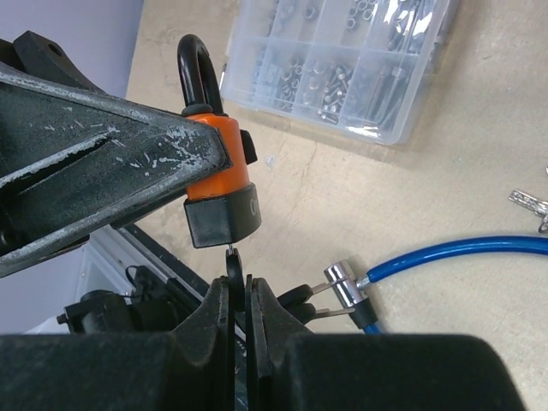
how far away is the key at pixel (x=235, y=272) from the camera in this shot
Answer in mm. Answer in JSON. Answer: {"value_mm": 132}
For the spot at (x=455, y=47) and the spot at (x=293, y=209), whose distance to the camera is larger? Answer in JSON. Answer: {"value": "spot at (x=293, y=209)"}
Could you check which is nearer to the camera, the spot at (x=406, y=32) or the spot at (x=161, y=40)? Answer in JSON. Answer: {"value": "spot at (x=406, y=32)"}
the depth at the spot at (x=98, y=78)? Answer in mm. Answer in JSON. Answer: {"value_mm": 596}
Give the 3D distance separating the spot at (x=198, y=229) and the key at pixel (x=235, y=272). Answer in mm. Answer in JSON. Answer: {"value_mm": 23}
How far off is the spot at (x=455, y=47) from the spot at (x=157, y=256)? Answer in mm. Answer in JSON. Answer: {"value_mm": 455}
